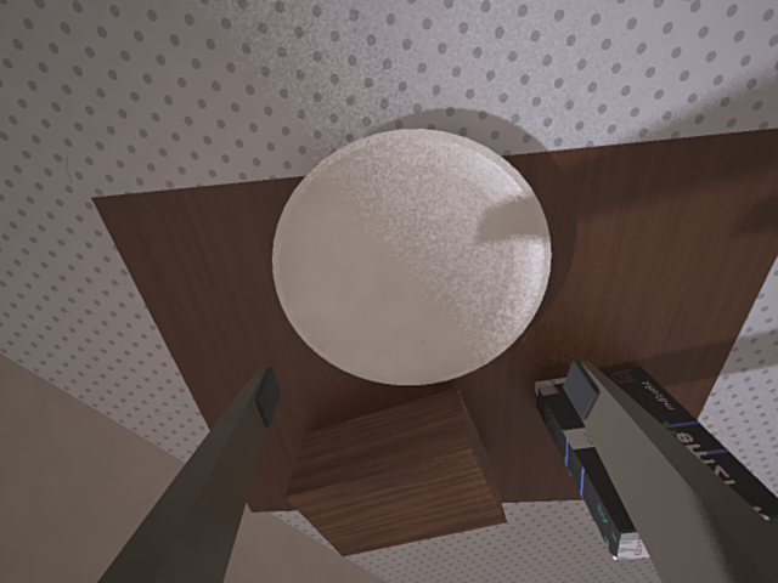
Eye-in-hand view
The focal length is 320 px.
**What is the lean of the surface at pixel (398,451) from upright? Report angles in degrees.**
approximately 0°

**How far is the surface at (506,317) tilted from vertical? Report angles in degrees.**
approximately 64°

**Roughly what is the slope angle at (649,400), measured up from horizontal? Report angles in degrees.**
approximately 90°

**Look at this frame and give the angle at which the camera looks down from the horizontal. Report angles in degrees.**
approximately 63°

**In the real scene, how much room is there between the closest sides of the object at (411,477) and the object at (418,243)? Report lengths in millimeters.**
approximately 18 millimeters

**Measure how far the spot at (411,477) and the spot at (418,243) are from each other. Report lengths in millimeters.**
approximately 128 millimeters

